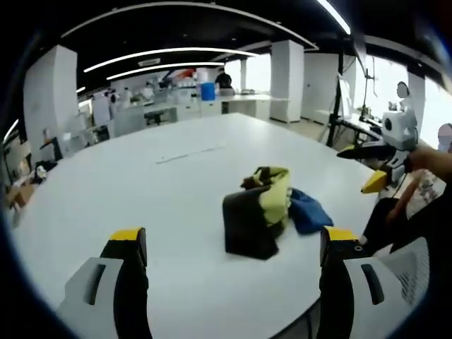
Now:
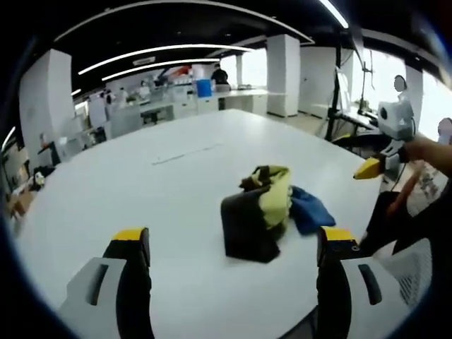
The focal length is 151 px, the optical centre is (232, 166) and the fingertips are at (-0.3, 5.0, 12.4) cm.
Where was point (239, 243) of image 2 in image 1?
[240, 240]
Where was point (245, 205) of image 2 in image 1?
[246, 202]
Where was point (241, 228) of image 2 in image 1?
[242, 225]
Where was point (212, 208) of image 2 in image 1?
[213, 207]
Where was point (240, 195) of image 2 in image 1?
[241, 193]
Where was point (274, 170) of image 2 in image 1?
[274, 171]
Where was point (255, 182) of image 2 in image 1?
[256, 182]
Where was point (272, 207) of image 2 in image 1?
[272, 205]
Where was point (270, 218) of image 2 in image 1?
[270, 216]
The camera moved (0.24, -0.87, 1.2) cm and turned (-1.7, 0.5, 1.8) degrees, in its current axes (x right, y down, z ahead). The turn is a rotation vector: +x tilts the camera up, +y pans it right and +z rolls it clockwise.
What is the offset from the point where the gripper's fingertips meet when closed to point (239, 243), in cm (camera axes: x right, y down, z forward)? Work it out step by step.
Same point in image 1: (240, 240)
Lens distortion: small
Without the rotation = (240, 240) rotated by (1.7, -0.5, -1.8) degrees = (241, 234)
Parallax in y = 234 − 243 = -9 px, too small to triangulate
Depth by eye ≈ 21.9 cm
Right of the camera ≈ 1.2 cm
Down from the camera ≈ 12.4 cm
Offset = (right, down, depth) − fingertips = (1.2, 12.4, 21.9) − (-0.3, 5.0, 12.4) = (1.5, 7.4, 9.5) cm
Between the fingers? no
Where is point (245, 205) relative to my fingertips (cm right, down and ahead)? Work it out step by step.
Same point in image 1: (246, 202)
Lens distortion: small
Without the rotation = (246, 202) rotated by (1.7, -0.5, -1.8) degrees = (246, 197)
Parallax in y = 197 − 205 = -8 px, too small to triangulate
Depth by eye ≈ 22.4 cm
Right of the camera ≈ 2.1 cm
Down from the camera ≈ 6.0 cm
Offset = (right, down, depth) − fingertips = (2.1, 6.0, 22.4) − (-0.3, 5.0, 12.4) = (2.4, 1.0, 10.0) cm
Between the fingers? no
